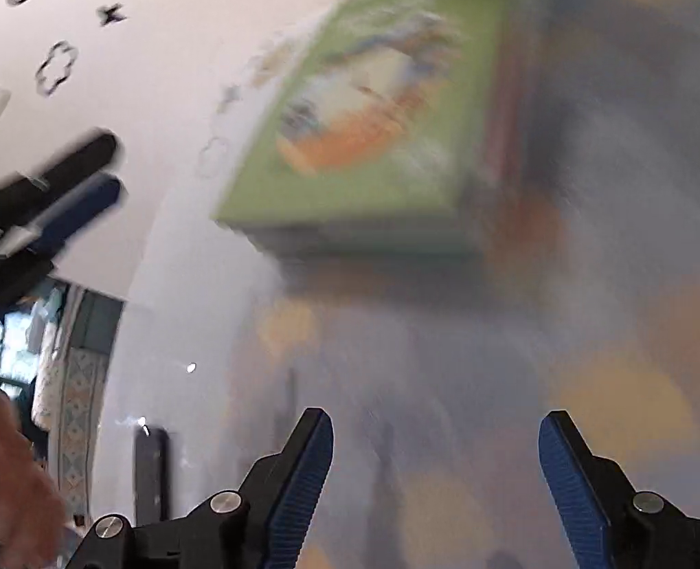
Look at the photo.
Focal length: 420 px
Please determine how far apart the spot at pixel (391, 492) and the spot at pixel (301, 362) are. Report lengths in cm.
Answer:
Roughly 9.4 centimeters
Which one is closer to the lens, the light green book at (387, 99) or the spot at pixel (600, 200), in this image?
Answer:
The spot at pixel (600, 200)
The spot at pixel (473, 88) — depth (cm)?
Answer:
Roughly 16.6 centimeters
